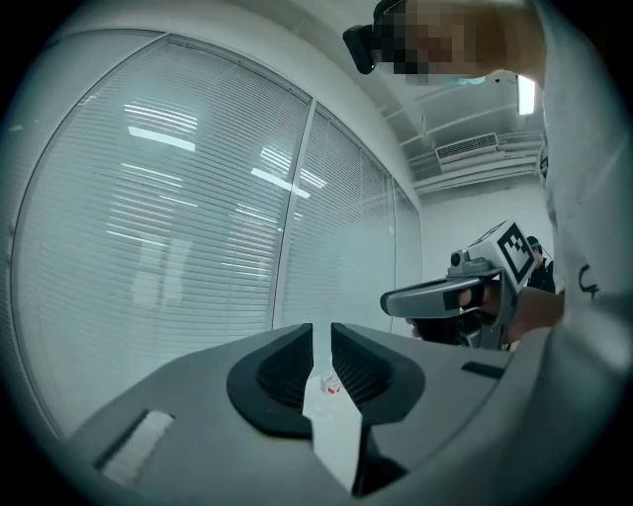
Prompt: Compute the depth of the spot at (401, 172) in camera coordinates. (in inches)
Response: 64.4 in.

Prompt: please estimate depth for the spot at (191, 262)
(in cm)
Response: 37.8 cm.

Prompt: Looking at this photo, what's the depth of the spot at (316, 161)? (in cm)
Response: 73.2 cm.

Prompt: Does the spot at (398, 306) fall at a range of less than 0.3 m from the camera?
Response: Yes.

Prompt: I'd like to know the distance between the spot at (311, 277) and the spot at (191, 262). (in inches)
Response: 18.2 in.

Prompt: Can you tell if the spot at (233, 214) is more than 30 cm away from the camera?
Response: Yes.

